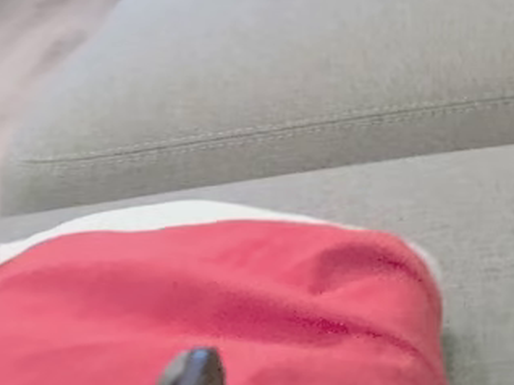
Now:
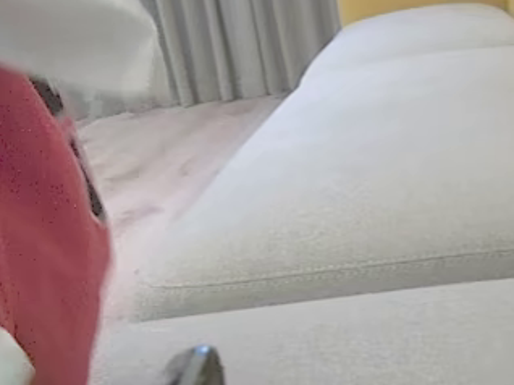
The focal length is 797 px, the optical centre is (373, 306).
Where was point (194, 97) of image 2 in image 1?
out of view
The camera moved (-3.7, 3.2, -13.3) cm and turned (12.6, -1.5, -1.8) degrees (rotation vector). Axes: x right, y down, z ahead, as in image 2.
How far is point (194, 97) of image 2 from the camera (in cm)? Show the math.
In image 1: out of view, so can't triangulate
Depth ≈ 383.7 cm
